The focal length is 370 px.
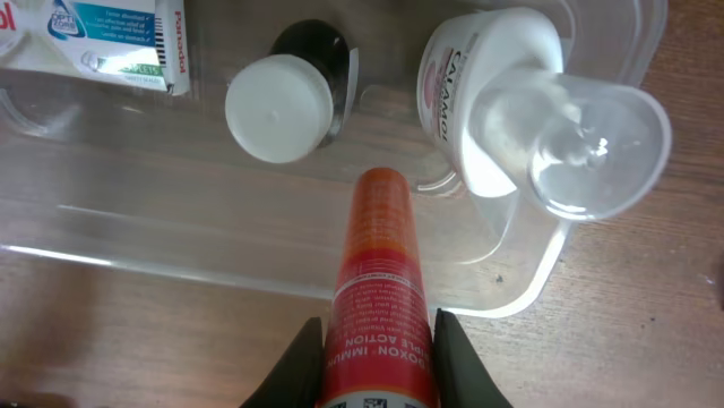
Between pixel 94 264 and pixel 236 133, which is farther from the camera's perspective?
pixel 94 264

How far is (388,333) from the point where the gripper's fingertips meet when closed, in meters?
0.02

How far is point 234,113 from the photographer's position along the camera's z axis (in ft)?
0.35

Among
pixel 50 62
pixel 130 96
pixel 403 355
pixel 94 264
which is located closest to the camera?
pixel 403 355

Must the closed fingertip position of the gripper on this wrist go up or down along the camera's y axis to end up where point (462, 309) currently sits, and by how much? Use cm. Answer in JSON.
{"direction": "down", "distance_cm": 4.7}

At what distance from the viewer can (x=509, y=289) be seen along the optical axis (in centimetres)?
27.2

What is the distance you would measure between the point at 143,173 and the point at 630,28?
305 millimetres

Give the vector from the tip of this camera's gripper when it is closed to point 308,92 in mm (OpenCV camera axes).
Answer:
(-14, -66, 9)

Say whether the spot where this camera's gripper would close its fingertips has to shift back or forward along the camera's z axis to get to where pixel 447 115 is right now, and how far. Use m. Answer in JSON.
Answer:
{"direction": "forward", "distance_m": 0.045}

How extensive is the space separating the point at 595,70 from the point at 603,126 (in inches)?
6.54

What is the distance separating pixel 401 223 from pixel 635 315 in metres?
0.26

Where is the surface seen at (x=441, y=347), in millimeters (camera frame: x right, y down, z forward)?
(17, 30, 75)

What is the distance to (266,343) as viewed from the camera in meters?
0.30

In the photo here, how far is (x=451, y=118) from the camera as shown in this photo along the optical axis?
5.28 inches

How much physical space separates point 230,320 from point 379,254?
232 mm

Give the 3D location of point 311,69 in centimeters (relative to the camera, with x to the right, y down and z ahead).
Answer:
(-1.4, -4.0, 11.0)

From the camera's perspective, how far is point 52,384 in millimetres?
335

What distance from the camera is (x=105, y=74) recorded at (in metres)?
0.18

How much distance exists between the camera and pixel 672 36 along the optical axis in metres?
0.20

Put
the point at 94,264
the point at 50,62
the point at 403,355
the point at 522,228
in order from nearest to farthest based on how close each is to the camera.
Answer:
the point at 403,355, the point at 50,62, the point at 522,228, the point at 94,264

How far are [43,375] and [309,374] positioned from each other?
15.74 inches

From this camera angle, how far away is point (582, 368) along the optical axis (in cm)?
30.4

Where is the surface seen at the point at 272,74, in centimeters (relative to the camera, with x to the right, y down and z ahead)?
(-2.4, -3.6, 10.1)

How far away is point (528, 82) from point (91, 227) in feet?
0.96

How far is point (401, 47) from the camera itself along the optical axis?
205mm

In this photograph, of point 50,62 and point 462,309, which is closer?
point 50,62

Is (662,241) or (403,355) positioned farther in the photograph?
(662,241)
